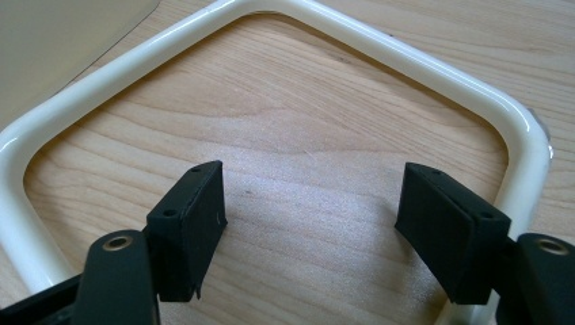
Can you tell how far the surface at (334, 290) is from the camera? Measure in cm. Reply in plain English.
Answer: The surface at (334, 290) lies at roughly 9.4cm from the camera.
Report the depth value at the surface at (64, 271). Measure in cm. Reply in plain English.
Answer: The camera sees the surface at (64, 271) at a depth of 9.1cm.
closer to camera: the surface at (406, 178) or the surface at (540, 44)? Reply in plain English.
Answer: Weighing the surface at (406, 178) against the surface at (540, 44) for camera distance, the nearer is the surface at (406, 178).
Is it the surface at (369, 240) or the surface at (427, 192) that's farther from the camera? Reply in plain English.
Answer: Of the surface at (369, 240) and the surface at (427, 192), the more distant from the viewpoint is the surface at (369, 240).
